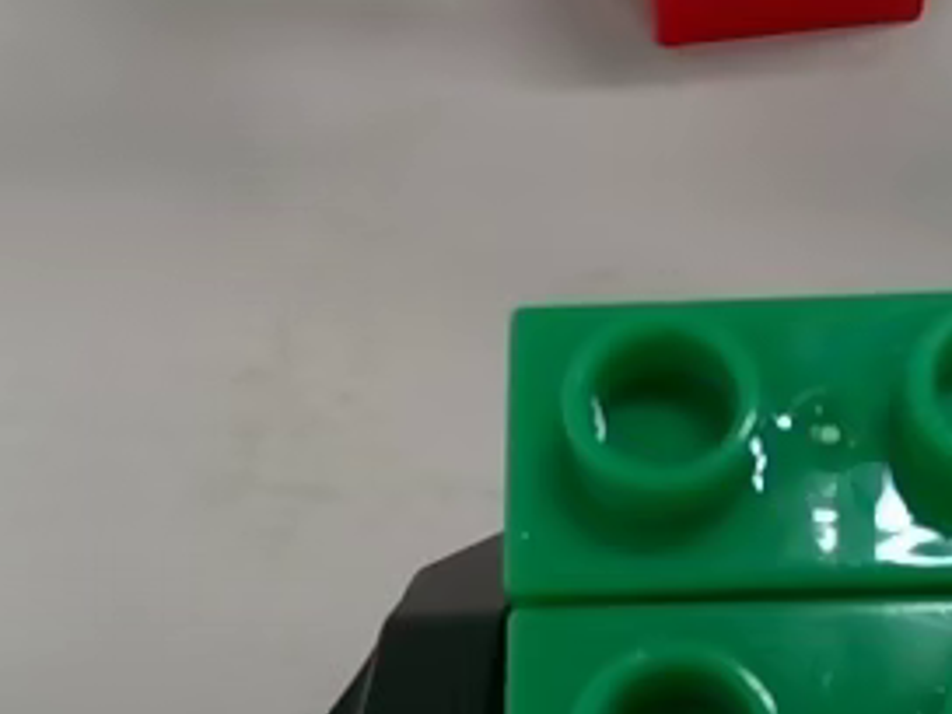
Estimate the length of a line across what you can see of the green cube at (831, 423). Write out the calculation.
Real span ≈ 1.6 cm
Edge pixels: (827, 297), (837, 591)
Span in the image = √((837 − 827)² + (591 − 297)²) = 294 px
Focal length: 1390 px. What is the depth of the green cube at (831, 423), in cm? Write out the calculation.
Depth = focal length × real span ÷ span in the image = 1390 × 1.6 ÷ 294 = 7.6 cm
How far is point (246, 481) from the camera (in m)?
0.125
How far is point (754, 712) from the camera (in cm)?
6.6
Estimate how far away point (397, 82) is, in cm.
15.0
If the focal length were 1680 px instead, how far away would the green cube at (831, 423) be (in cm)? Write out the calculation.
Depth = focal length × real span ÷ span in the image = 1680 × 1.6 ÷ 294 = 9.1 cm
